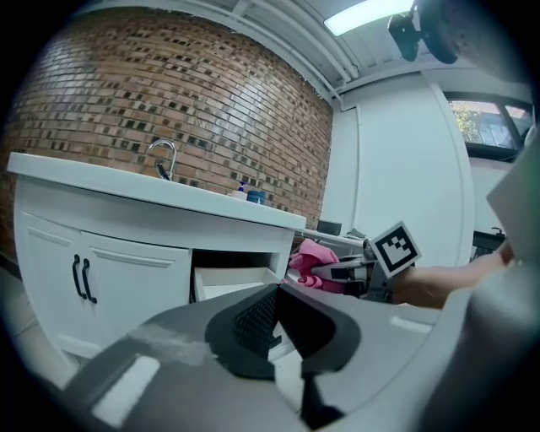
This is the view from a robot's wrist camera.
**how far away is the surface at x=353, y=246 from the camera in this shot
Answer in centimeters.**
53.8 cm.

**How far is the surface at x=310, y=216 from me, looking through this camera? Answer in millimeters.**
1245 mm.

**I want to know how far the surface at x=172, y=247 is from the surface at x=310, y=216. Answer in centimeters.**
116.9 cm.

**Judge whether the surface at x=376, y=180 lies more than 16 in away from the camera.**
Yes.

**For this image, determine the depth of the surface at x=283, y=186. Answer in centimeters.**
100.7 cm.

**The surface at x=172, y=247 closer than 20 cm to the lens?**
No.

